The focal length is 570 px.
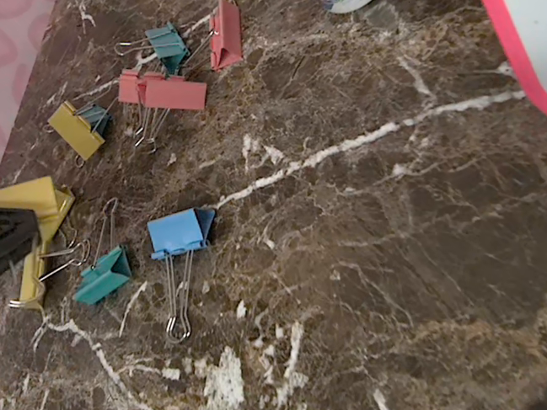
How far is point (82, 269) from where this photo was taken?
1.624 feet

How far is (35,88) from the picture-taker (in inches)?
27.71

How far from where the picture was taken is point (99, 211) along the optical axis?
0.506 m

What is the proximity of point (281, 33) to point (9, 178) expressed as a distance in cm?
42.9

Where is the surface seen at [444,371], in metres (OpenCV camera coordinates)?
(0.074, 0.065, 0.267)

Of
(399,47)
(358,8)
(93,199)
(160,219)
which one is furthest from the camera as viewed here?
(93,199)

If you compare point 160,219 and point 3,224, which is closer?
point 3,224

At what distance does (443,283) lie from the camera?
27.6 centimetres

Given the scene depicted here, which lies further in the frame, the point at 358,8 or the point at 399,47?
the point at 358,8

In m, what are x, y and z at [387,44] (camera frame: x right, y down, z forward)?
(0.068, -0.092, 0.334)

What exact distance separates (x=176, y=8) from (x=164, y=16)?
0.060 ft

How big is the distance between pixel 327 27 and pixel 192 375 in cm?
22.7

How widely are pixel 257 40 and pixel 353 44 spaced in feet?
0.311

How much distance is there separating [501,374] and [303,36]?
0.758 feet

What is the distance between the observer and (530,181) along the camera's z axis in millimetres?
260

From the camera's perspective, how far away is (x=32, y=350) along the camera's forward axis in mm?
512

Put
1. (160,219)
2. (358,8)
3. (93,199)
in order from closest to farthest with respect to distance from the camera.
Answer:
(358,8) < (160,219) < (93,199)

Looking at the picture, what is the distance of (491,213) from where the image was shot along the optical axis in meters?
0.268

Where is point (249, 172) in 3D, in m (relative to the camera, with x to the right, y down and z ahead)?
(-0.017, -0.023, 0.385)

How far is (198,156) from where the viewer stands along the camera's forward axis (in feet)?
1.405

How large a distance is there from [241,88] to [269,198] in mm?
93

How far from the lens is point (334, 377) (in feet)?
0.996
